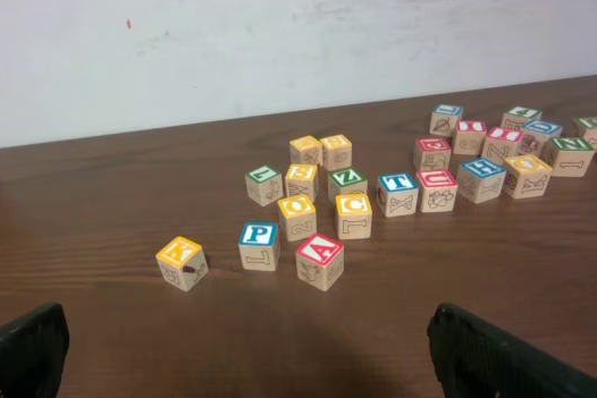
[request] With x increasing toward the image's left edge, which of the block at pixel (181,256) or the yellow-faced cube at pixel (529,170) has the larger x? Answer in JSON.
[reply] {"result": "the block"}
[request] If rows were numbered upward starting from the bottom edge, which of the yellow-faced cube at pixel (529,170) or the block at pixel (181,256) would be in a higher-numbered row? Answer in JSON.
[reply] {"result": "the yellow-faced cube"}
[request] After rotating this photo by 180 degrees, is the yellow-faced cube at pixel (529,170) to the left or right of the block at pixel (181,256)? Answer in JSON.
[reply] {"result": "left"}
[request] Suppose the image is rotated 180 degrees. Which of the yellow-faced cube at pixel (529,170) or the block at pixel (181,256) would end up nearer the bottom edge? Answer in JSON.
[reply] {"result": "the yellow-faced cube"}
